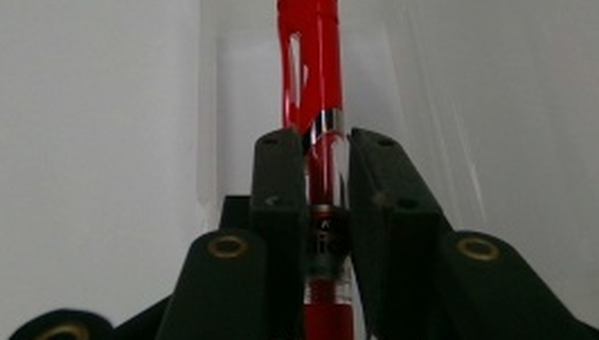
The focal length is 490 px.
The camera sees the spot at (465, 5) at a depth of 19.0 cm.
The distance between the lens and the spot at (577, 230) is 15.7 cm.
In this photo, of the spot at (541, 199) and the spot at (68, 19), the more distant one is the spot at (68, 19).
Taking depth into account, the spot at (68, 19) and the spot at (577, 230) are 20.1 cm apart.
